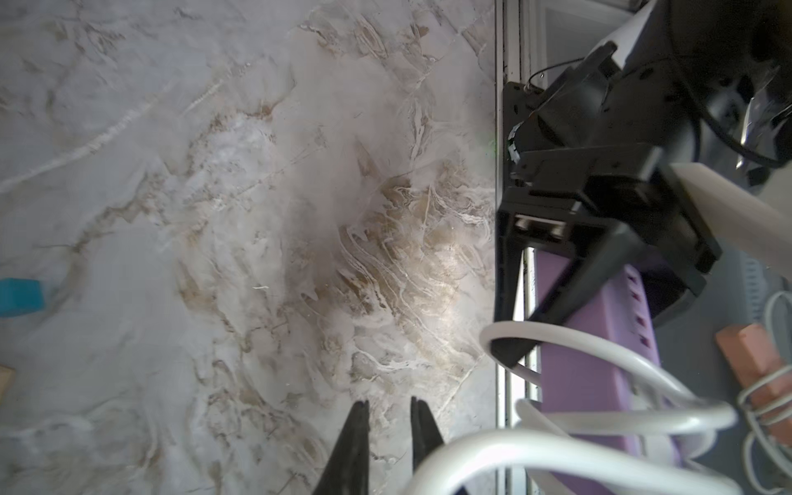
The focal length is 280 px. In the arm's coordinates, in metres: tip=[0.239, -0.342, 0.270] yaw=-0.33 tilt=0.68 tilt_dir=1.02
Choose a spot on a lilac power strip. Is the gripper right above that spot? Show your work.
Lilac power strip: at (584, 385)
Going straight down, the gripper lands at: (355, 342)
Offset right in the image ~ 0.082 m
Offset up in the image ~ 0.004 m
Image right, in the arm's axes = (cos(yaw), sin(yaw)) = (cos(-0.33), sin(-0.33)) = (0.946, -0.324)
Image up, in the arm's axes = (-sin(yaw), cos(yaw)) = (0.324, 0.946)
Move = offset right * image right + offset up * image up = 0.082 * (0.946, -0.324) + 0.004 * (0.324, 0.946) = (0.079, -0.023) m
New position = tip + move = (0.239, -0.342) + (0.079, -0.023) = (0.318, -0.365) m
Length of the move = sqrt(0.079**2 + (-0.023)**2) = 0.082 m
Lined up (within 0.02 m)? 0.082 >= 0.02, so no
